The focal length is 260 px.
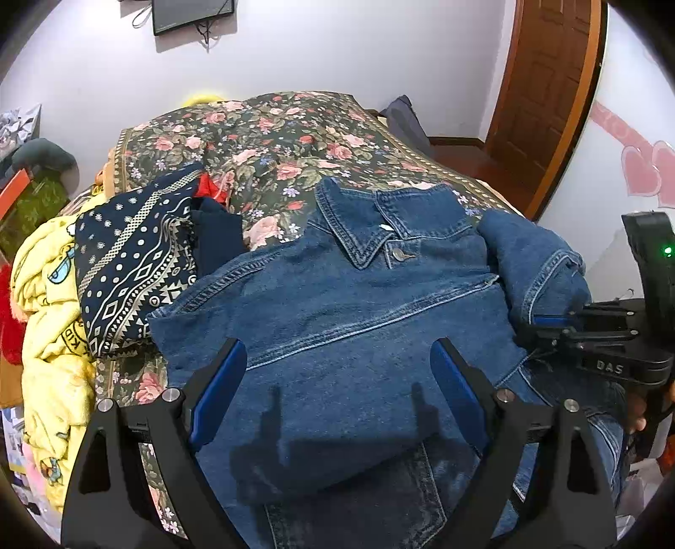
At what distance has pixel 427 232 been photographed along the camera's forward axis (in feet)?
0.950

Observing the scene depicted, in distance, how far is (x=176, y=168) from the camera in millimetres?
434

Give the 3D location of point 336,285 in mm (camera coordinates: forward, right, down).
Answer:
(247, -2, 12)

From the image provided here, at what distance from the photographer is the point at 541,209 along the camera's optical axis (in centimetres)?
98.0

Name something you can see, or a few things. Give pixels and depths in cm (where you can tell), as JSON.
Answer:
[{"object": "screen", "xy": [190, 13]}, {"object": "blue denim jacket", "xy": [337, 320], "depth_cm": 21.4}, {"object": "wooden door", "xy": [544, 93]}, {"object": "sleeve", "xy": [536, 262], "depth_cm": 20.2}, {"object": "yellow blanket", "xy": [50, 320]}, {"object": "floral bedspread", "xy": [270, 143], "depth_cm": 47.0}]

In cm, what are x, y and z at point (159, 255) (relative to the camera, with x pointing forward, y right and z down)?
(24.4, -20.4, -1.9)

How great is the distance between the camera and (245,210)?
390 mm

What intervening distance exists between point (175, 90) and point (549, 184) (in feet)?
6.171

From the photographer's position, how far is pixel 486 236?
275 millimetres

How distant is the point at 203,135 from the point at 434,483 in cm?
69.1

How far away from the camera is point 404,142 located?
23.26 inches

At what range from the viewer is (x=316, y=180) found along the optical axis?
1.195 feet

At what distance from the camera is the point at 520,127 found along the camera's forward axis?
1.360 meters

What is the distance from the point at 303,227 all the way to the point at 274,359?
16.7 cm

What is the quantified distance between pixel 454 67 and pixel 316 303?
1.955 meters

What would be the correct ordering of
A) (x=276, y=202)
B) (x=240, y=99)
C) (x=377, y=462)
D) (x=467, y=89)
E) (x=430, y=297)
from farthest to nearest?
(x=467, y=89) > (x=240, y=99) > (x=276, y=202) > (x=430, y=297) > (x=377, y=462)

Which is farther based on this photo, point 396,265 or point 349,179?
point 349,179

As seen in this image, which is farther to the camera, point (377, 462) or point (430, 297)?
point (430, 297)
